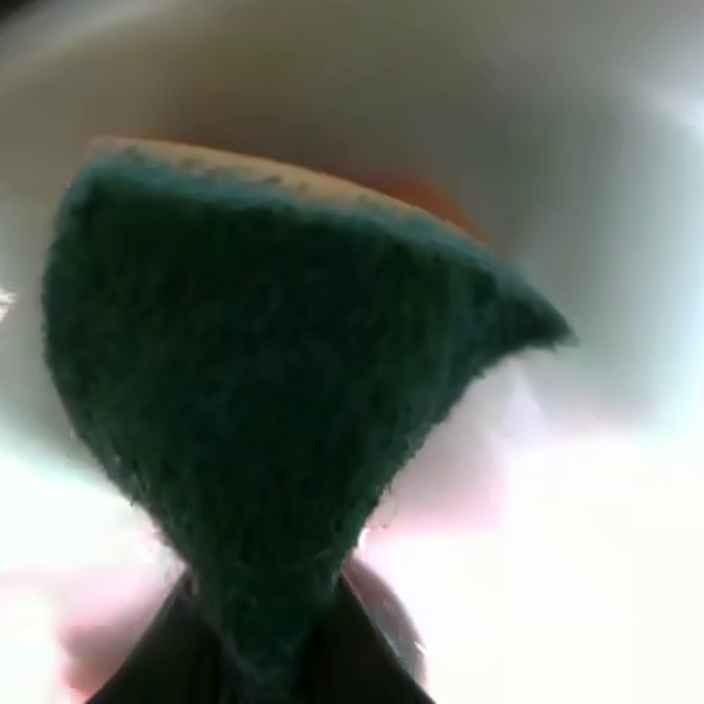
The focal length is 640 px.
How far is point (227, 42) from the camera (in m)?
0.075
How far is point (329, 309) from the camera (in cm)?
6.9
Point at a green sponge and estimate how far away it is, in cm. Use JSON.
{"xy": [282, 315], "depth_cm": 6.8}
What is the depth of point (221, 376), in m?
0.069
